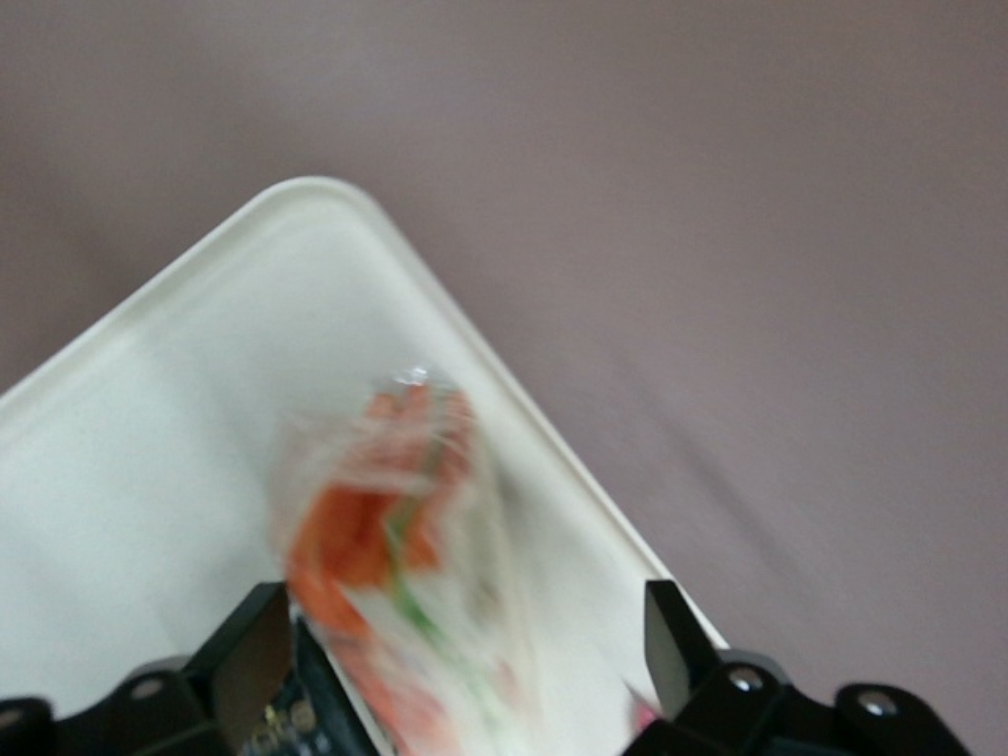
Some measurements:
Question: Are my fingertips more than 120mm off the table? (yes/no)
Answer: No.

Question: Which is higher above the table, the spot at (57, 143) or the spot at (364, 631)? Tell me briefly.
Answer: The spot at (364, 631) is higher.

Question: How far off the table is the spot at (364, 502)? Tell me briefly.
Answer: Its height is 60mm.

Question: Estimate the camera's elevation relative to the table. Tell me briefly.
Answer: The camera is at 249mm.

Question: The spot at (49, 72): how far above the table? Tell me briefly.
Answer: Its height is 0mm.

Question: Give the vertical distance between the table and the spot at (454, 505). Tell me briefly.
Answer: It's 53mm up.

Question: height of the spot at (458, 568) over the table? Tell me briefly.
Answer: Its height is 50mm.

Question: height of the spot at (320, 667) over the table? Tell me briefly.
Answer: It's 28mm up.

